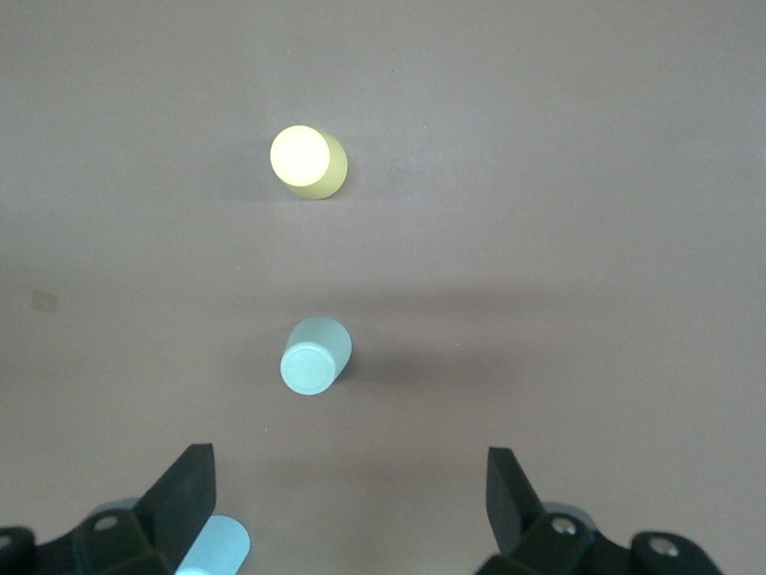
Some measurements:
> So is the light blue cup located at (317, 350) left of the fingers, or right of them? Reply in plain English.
From what I can see, left.
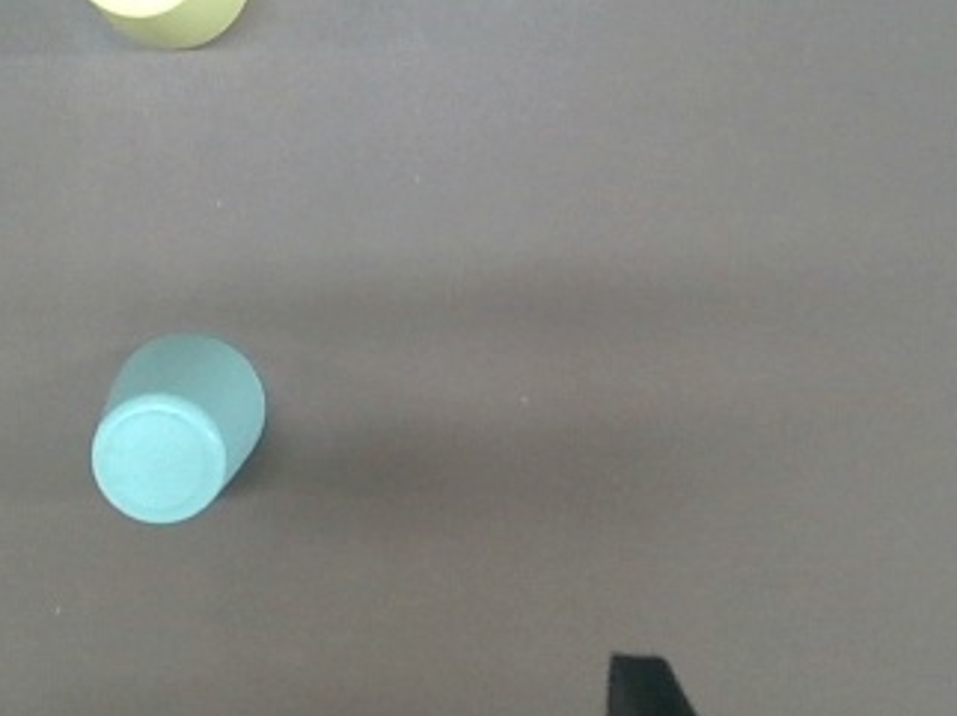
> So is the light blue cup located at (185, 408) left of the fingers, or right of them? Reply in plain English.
From what I can see, left.
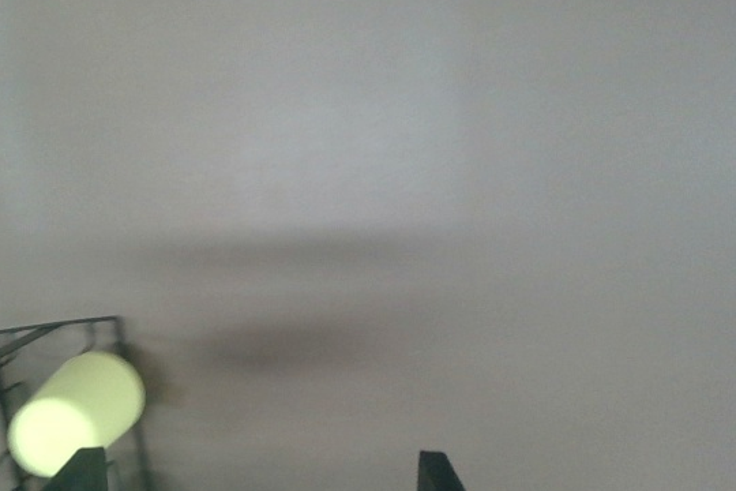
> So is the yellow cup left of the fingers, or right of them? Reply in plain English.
From what I can see, left.
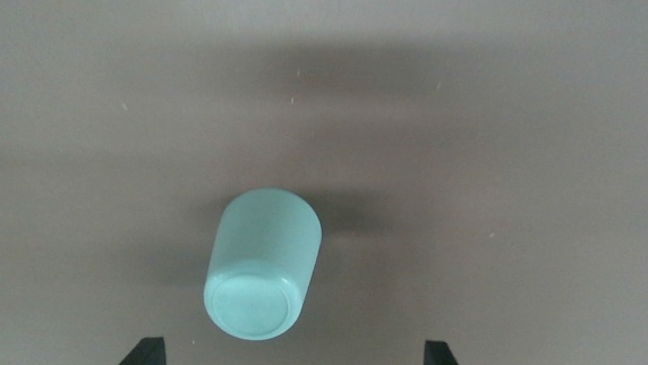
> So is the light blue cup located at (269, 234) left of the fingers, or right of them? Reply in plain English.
From what I can see, left.
